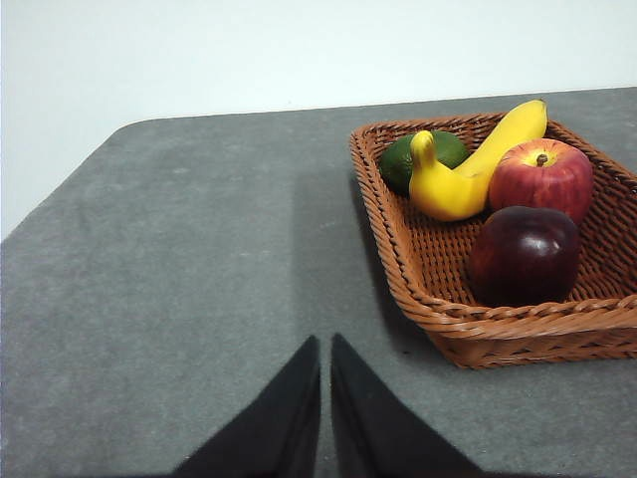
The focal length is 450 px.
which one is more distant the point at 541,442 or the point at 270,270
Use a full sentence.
Of the point at 541,442 and the point at 270,270, the more remote from the camera is the point at 270,270.
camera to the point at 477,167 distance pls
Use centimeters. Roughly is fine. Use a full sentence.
The camera depth at the point at 477,167 is 36 cm.
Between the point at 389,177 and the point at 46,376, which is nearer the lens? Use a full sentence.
The point at 46,376 and the point at 389,177 differ in depth, and the closer of them is the point at 46,376.
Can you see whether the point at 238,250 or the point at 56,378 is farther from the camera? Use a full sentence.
Of the pair the point at 238,250 and the point at 56,378, the one farther out is the point at 238,250.
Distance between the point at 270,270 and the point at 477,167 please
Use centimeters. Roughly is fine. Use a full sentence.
Measured in 3D, the distance from the point at 270,270 to the point at 477,167 is 18 cm.
